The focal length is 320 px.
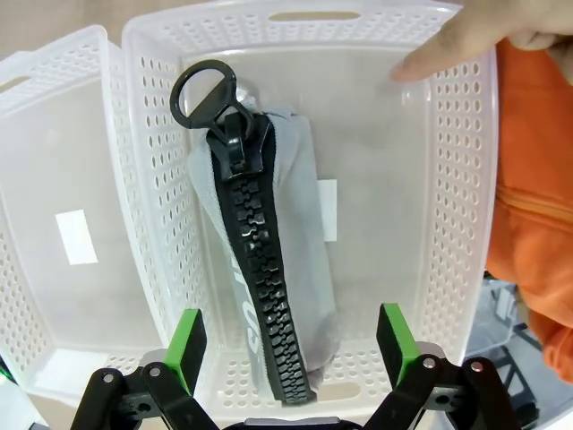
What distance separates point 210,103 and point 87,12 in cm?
17.3

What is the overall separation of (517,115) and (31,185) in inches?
16.94

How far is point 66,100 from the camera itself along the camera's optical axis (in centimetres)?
21.4

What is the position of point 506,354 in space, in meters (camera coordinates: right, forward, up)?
(1.224, 1.417, -0.745)

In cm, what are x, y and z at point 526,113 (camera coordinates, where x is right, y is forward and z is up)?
(19.1, 19.9, 8.6)

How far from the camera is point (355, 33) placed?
0.189 metres

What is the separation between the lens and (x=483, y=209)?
0.605 ft

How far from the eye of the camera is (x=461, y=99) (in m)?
0.187

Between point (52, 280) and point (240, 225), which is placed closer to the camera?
point (240, 225)

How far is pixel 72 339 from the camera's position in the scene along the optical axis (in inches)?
11.33

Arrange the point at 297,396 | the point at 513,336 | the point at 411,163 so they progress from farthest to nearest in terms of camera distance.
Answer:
1. the point at 513,336
2. the point at 411,163
3. the point at 297,396

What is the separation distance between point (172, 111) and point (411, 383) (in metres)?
0.170

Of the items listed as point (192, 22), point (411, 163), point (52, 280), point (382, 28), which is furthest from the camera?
point (52, 280)

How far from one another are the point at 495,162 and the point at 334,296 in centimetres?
16.9

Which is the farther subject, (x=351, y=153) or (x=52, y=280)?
(x=52, y=280)

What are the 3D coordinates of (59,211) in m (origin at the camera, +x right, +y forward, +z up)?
(-0.206, 0.244, 0.008)

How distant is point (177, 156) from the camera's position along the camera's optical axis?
20.9cm

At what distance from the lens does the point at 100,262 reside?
0.850 feet

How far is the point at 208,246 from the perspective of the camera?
257 mm

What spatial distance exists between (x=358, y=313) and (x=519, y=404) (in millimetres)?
1665

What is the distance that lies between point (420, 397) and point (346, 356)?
21.2 cm

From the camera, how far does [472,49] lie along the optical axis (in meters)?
0.131

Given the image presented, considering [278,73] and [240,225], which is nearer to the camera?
[240,225]
